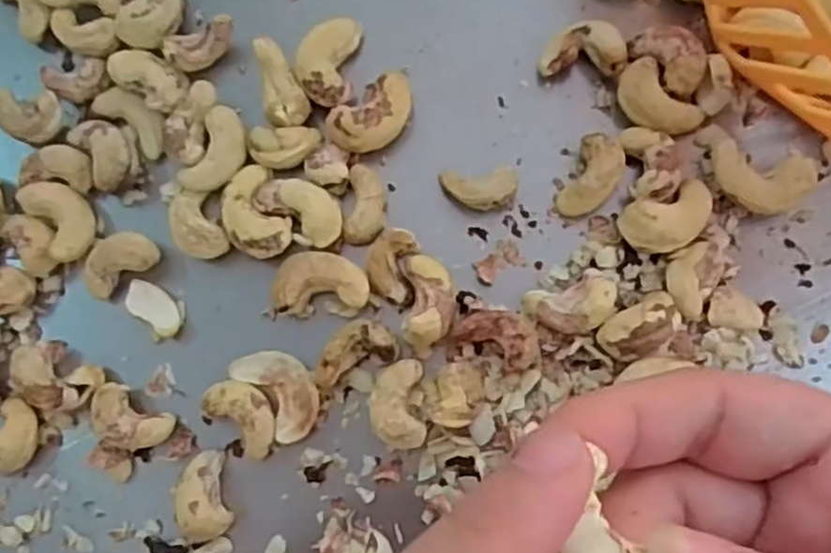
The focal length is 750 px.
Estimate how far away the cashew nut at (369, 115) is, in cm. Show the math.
Endpoints: (328, 139), (409, 83)
True span ≈ 2.9 cm
Span in pixels = √((409 − 328)² + (139 − 83)²) = 98 px
Distance from the camera = focal length × true span ÷ span in pixels = 750 × 2.9 ÷ 98 = 22.2 cm
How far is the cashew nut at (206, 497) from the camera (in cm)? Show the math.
Endpoints: (195, 455), (208, 543)
True span ≈ 2.5 cm
Span in pixels = √((208 − 195)² + (543 − 455)²) = 89 px
Distance from the camera = focal length × true span ÷ span in pixels = 750 × 2.5 ÷ 89 = 21.1 cm
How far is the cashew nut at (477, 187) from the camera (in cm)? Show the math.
Endpoints: (440, 186), (518, 179)
True span ≈ 2.2 cm
Span in pixels = √((518 − 440)² + (186 − 179)²) = 78 px
Distance from the camera = focal length × true span ÷ span in pixels = 750 × 2.2 ÷ 78 = 21.2 cm
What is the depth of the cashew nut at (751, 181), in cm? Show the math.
Endpoints: (696, 138), (819, 179)
True span ≈ 3.6 cm
Span in pixels = √((819 − 696)² + (179 − 138)²) = 130 px
Distance from the camera = focal length × true span ÷ span in pixels = 750 × 3.6 ÷ 130 = 20.8 cm
